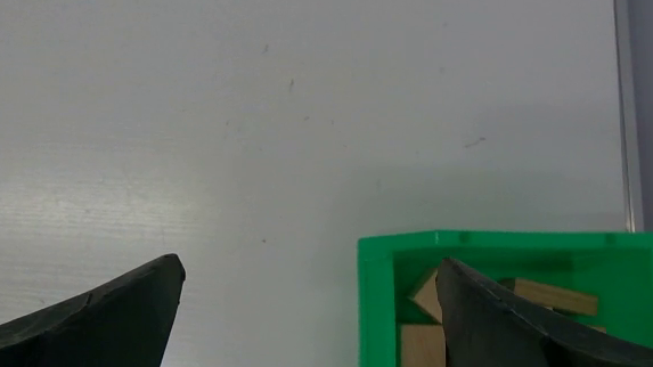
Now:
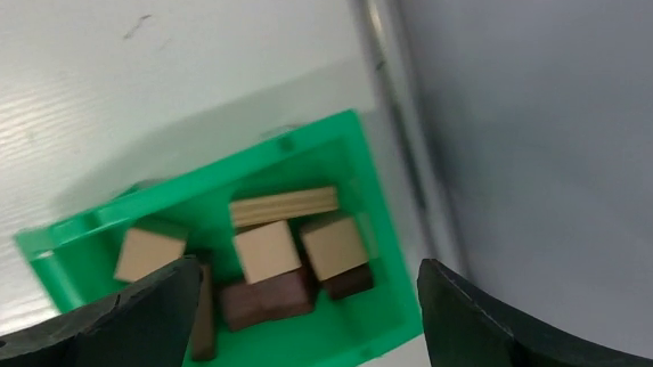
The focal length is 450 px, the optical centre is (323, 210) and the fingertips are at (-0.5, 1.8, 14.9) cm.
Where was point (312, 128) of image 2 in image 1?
[630, 236]
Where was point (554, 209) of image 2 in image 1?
out of view
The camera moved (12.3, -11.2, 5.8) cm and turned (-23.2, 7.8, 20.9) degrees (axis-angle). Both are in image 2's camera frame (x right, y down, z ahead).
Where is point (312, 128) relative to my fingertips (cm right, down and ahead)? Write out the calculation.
Match in image 1: (630, 236)
Lens distortion: small
With the camera's turn undone = (630, 236) rotated by (23.2, -7.8, -20.9) degrees = (531, -51)
Parallax in x = 531 - 312 = 219 px
Pixels from centre = 531 - 323 = 208 px
Depth = (focal length × move right - pixels from centre × move ahead) / parallax = (450 × 12.3 - 208 × 5.8) / 219 = (5535 - 1206.4) / 219 = 4328.6 / 219 = 19.8 cm
Right of the camera = (x - centre x) × depth / focal length = (312 - 323) × 19.8 / 450 = -0.5 cm
Down from the camera = (y - centre y) × depth / focal length = (128 - 210) × 19.8 / 450 = -3.6 cm
From the fingertips = (right, down, depth) - fingertips = (-0.5, -3.6, 19.8) - (-0.5, 1.8, 14.9) = (0.0, -5.4, 4.9) cm
Between the fingers? no
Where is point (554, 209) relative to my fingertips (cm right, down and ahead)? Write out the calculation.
Match in image 1: out of view, so can't triangulate
Depth ≈ 21.9 cm
Right of the camera = (x - centre x) × depth / focal length = (554 - 323) × 21.9 / 450 = 11.2 cm
Down from the camera = (y - centre y) × depth / focal length = (209 - 210) × 21.9 / 450 = 0.0 cm
From the fingertips = (right, down, depth) - fingertips = (11.2, 0.0, 21.9) - (-0.5, 1.8, 14.9) = (11.7, -1.8, 7.0) cm
Between the fingers? no
